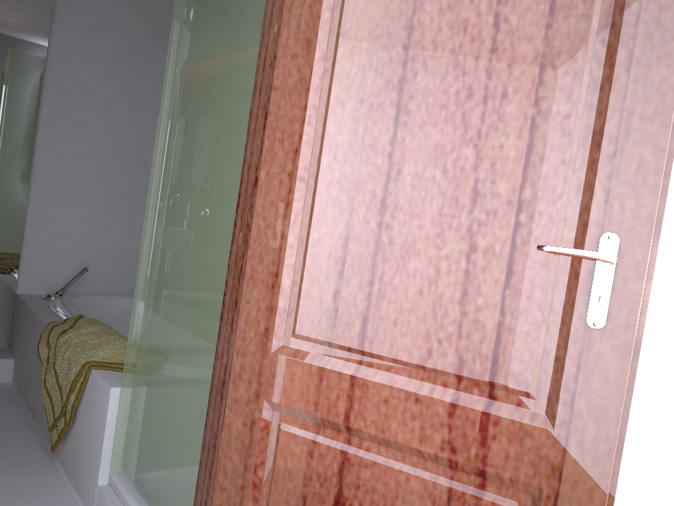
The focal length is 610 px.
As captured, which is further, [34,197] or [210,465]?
[34,197]

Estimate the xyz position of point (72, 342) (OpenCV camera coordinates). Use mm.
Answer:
(-1036, 349, 2382)

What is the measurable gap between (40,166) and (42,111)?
0.30 m

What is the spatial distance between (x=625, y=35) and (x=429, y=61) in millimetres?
295

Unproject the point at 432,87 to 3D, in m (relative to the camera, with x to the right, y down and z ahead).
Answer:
(0.16, -0.27, 1.00)

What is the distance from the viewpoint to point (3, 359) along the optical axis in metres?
3.22

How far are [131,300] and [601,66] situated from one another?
10.6 ft

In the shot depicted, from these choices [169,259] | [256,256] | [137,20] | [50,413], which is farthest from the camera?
[137,20]

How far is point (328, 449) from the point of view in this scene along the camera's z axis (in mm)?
1068

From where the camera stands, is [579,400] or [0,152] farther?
[0,152]

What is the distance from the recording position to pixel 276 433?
1.13 metres

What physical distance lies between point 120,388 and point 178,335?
0.42 m

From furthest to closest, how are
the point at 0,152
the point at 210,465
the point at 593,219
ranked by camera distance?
the point at 0,152, the point at 210,465, the point at 593,219

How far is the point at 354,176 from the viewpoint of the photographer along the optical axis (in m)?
1.06

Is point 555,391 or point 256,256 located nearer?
point 555,391

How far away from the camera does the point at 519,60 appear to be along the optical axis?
3.08 feet

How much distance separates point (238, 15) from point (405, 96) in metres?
0.81

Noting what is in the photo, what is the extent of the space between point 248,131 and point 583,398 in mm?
848

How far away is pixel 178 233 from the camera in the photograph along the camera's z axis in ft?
5.95

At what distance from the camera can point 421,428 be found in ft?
3.23

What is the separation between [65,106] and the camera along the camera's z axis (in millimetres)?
3417

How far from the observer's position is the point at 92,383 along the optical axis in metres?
2.13

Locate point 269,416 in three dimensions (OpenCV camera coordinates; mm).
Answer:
(-125, 305, 1131)
